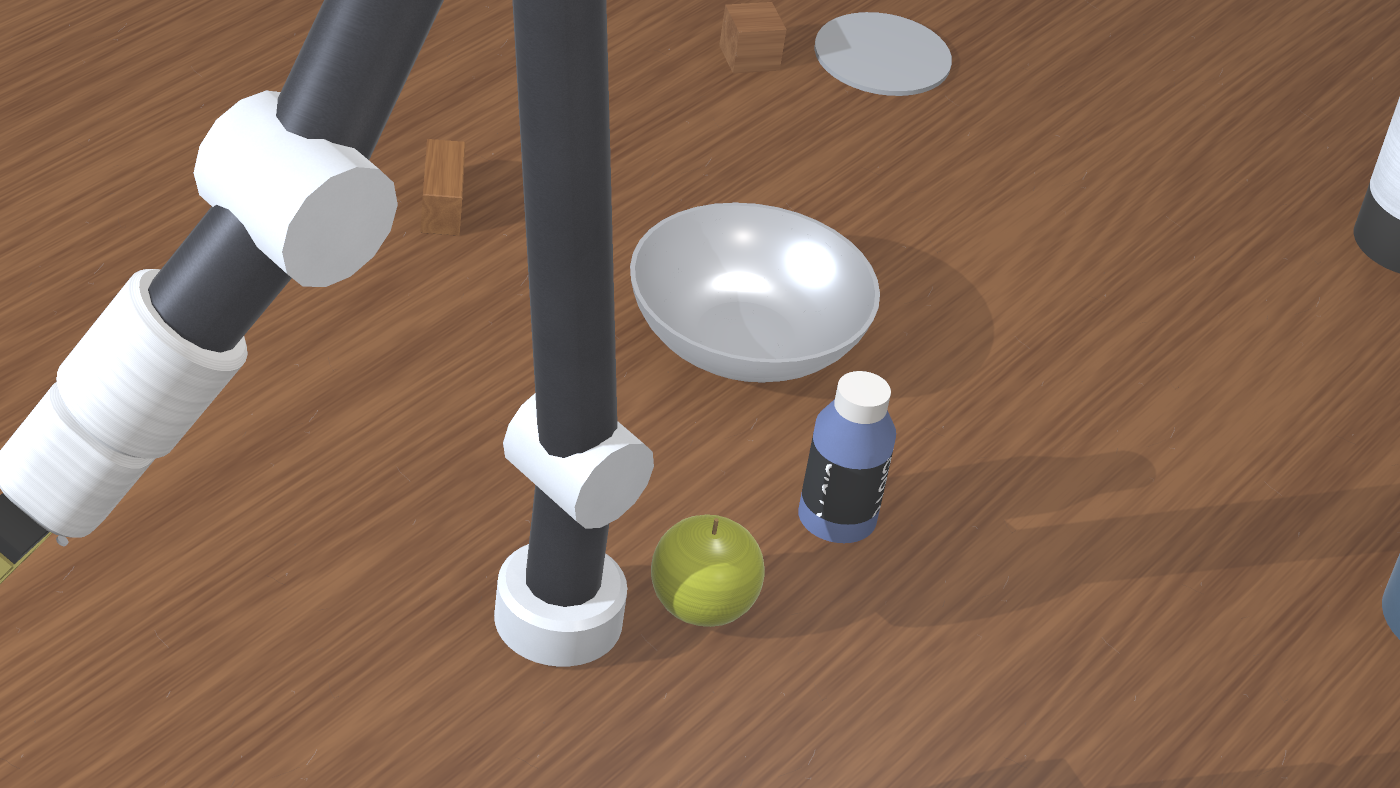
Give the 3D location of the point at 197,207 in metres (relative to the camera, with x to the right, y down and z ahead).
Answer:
(-0.319, -0.118, 1.723)

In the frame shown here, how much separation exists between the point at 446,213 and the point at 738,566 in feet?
1.231

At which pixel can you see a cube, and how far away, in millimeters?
(752, 37), 1890 millimeters

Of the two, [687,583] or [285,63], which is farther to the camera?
[285,63]

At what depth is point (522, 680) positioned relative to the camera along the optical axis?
1.453m

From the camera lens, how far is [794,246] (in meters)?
1.719

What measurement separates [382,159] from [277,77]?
0.369 ft

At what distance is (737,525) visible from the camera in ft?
4.875

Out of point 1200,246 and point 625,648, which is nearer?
point 625,648

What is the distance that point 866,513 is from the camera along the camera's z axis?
1.551 metres

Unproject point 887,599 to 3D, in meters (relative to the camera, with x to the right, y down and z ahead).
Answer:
(0.106, 0.116, 1.532)

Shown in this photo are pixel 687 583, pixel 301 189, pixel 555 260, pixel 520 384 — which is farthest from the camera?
pixel 520 384

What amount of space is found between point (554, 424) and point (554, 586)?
117 millimetres

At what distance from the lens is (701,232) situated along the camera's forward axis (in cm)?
171.3

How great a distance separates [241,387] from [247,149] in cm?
59.5

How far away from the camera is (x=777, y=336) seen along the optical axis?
1689 mm

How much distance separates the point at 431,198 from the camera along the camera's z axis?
1.712 metres

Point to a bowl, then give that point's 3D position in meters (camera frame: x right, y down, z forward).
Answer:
[753,290], at (0.034, -0.066, 1.718)

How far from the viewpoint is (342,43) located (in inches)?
40.36
